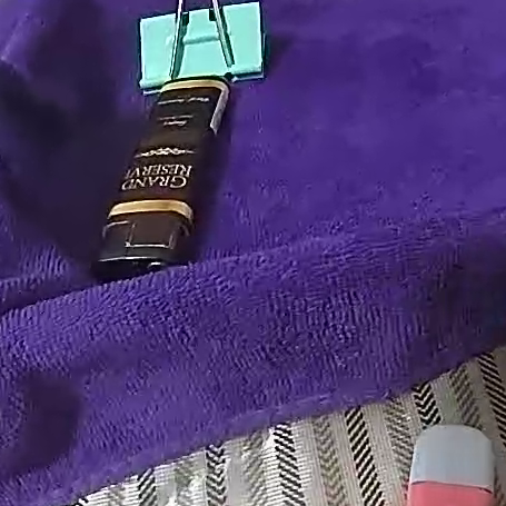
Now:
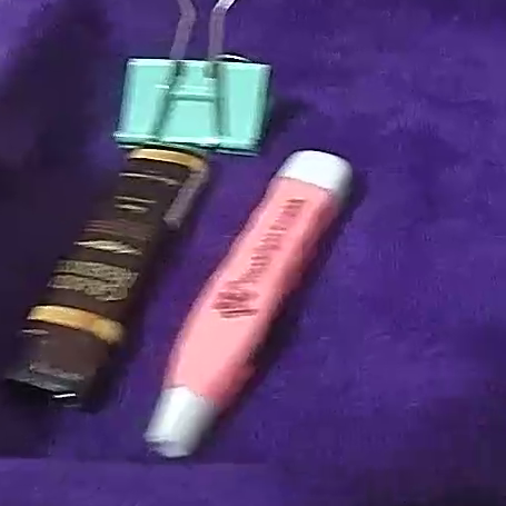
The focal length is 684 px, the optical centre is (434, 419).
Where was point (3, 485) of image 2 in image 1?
[136, 297]
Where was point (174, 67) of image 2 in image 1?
[180, 18]
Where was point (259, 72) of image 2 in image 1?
[253, 9]
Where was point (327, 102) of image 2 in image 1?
[310, 31]
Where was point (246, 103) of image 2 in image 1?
[247, 36]
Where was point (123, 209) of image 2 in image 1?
[169, 125]
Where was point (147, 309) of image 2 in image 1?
[205, 197]
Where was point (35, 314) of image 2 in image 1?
[115, 210]
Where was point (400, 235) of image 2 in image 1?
[407, 109]
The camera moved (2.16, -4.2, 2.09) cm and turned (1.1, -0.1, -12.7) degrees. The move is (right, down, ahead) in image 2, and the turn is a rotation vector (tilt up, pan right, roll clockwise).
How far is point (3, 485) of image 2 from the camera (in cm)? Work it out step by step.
Match in image 1: (136, 297)
Lens distortion: too large to triangulate
Estimated depth ~ 9.4 cm
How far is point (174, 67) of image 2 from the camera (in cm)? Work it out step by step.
Match in image 1: (180, 18)
Lens distortion: too large to triangulate
Estimated depth ~ 16.6 cm
